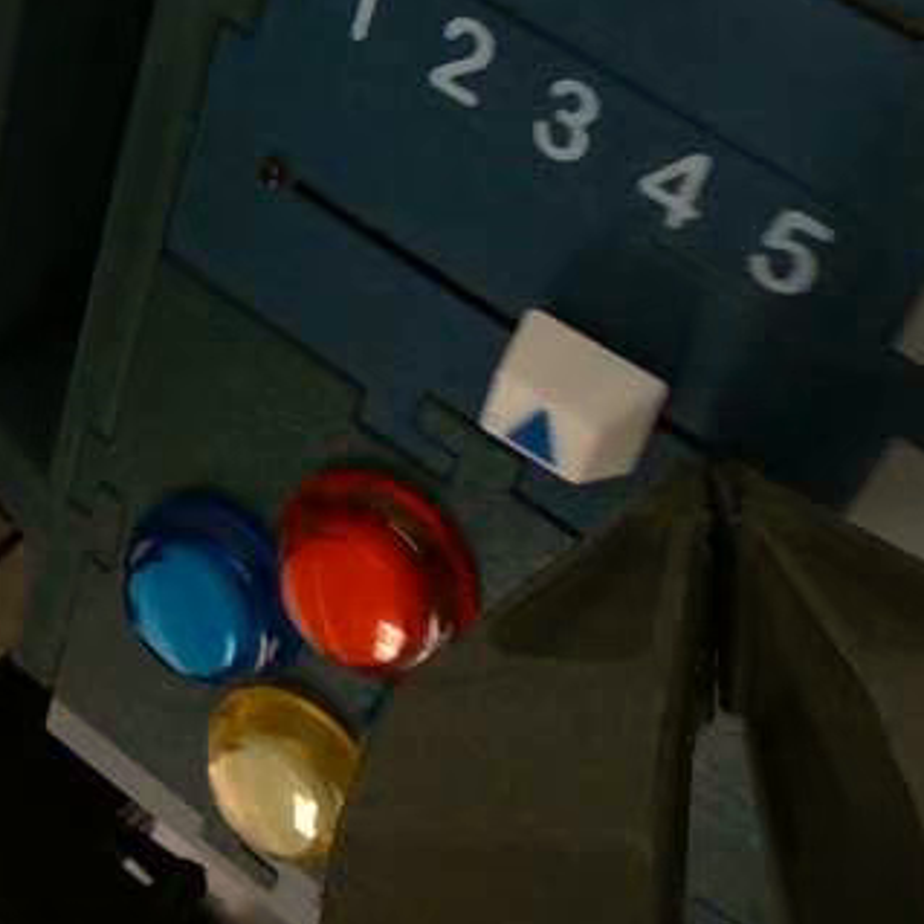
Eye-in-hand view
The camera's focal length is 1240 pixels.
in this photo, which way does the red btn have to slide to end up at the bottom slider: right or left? right
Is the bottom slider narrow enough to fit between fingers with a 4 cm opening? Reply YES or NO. YES
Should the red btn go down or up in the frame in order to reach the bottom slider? up
